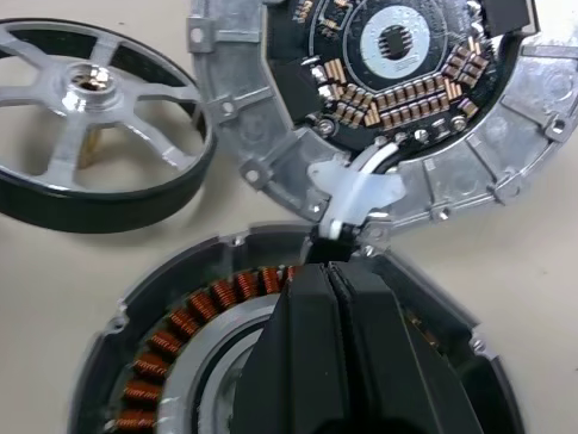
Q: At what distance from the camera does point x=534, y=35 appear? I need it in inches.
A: 4.3 inches
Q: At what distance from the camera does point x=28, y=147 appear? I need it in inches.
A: 6.4 inches
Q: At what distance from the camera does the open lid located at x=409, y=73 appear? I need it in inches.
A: 4.5 inches
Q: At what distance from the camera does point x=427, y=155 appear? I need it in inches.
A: 4.7 inches
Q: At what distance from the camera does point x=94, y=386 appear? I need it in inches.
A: 3.8 inches
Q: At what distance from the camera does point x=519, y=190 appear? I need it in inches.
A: 4.6 inches
